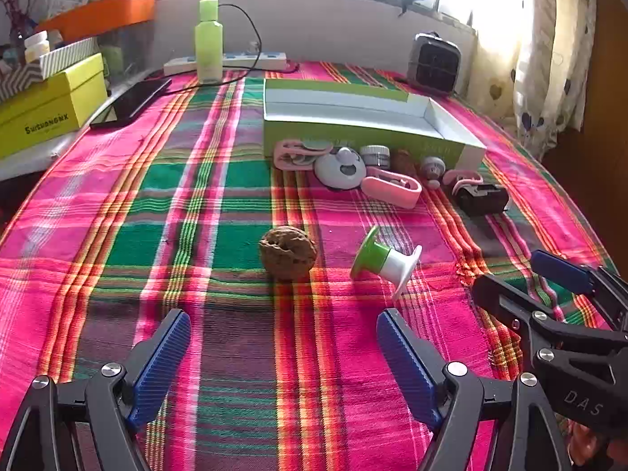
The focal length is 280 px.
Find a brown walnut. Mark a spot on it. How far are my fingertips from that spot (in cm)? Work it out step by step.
Where the fingertips would meet: at (282, 310), depth ≈ 13.1 cm
Brown walnut: at (288, 257), depth ≈ 14.2 cm
Ahead = object depth − fingertip depth = 14.2 − 13.1 = 1.1 cm
Right of the fingertips ≈ 0.3 cm
Down from the fingertips ≈ -2.5 cm
Straight-line distance = √(ahead² + right² + down²) = √(1.1² + 0.3² + (-2.5)²) = 2.7 cm
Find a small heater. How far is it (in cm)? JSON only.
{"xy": [434, 63], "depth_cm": 42.9}
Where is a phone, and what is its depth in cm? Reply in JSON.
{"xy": [133, 102], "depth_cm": 32.4}
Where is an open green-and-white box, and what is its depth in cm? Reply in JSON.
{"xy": [364, 138], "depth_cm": 22.5}
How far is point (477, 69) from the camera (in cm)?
57.7
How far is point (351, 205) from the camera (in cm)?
20.2
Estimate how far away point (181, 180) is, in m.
0.215
